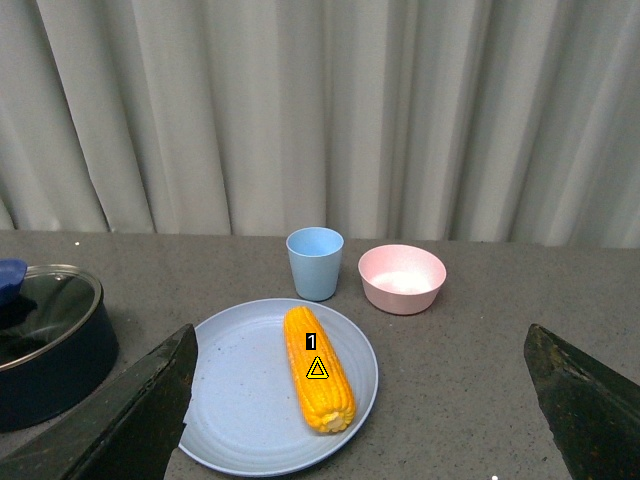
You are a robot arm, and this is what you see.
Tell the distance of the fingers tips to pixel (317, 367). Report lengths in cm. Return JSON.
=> {"value_cm": 30.7}
